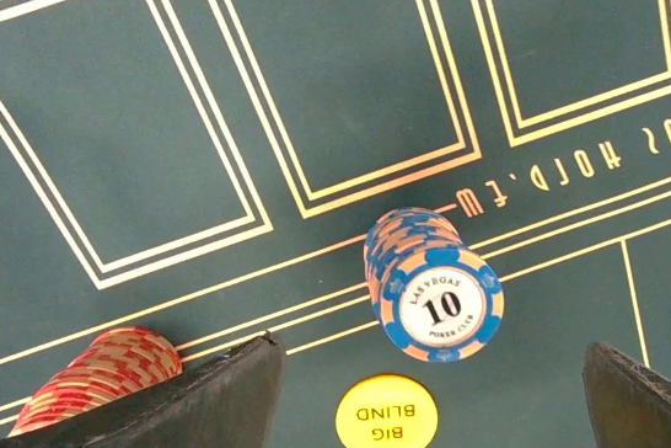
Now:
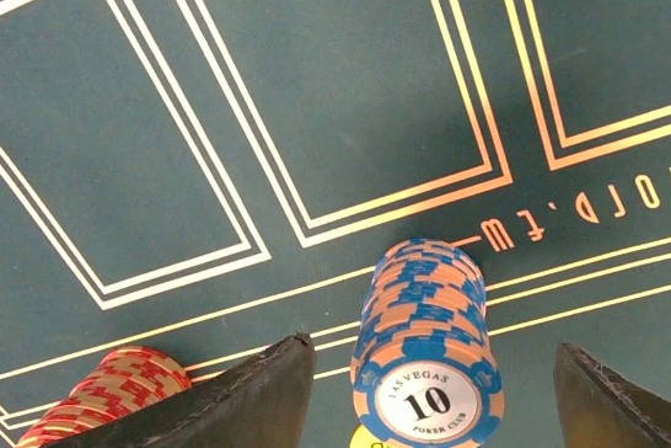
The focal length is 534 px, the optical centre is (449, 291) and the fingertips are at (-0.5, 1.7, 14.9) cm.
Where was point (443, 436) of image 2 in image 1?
[453, 339]
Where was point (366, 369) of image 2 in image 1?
[394, 278]
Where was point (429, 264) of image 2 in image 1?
[423, 217]
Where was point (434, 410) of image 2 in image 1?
[447, 314]
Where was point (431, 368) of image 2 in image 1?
[447, 273]
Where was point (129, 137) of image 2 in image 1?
[149, 117]
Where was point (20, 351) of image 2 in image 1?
[0, 340]
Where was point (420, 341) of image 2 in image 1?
[438, 250]
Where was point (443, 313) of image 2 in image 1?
[449, 240]
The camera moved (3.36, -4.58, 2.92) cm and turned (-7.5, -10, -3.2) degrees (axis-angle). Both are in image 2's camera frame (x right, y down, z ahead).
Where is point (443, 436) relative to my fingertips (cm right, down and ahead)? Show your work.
Match in image 1: (453, 339)
Lens distortion: small
Without the rotation = (453, 339) rotated by (7.5, 10, 3.2) degrees = (546, 272)
Shift in y = 272 - 436 = -164 px
Pixels from centre = 272 - 291 = -19 px
Depth = (focal length * move down - pixels from centre * move ahead) / shift = (534 * (-4.58) - (-19) * 2.92) / (-164) = (-2445.72 - (-55.48)) / (-164) = -2390.24 / (-164) = 14.6 cm
Right of the camera = (x - centre x) * depth / focal length = (443 - 449) * 14.6 / 534 = -0.2 cm
Down from the camera = (y - centre y) * depth / focal length = (436 - 291) * 14.6 / 534 = 4.0 cm
From the fingertips = (right, down, depth) - fingertips = (-0.2, 4.0, 14.6) - (-0.5, 1.7, 14.9) = (0.3, 2.3, -0.3) cm
Is that point where the fingertips would close? maybe
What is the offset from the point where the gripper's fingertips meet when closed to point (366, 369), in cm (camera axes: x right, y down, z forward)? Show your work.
Match in image 1: (394, 278)
Lens distortion: small
Without the rotation = (394, 278) rotated by (7.5, 10, 3.2) degrees = (490, 207)
Shift in y = 207 - 369 = -162 px
Pixels from centre = 207 - 291 = -84 px
Depth = (focal length * move down - pixels from centre * move ahead) / shift = (534 * (-4.58) - (-84) * 2.92) / (-162) = (-2445.72 - (-245.28)) / (-162) = -2200.44 / (-162) = 13.6 cm
Right of the camera = (x - centre x) * depth / focal length = (366 - 449) * 13.6 / 534 = -2.1 cm
Down from the camera = (y - centre y) * depth / focal length = (369 - 291) * 13.6 / 534 = 2.0 cm
From the fingertips = (right, down, depth) - fingertips = (-2.1, 2.0, 13.6) - (-0.5, 1.7, 14.9) = (-1.6, 0.3, -1.3) cm
Is that point where the fingertips would close? yes
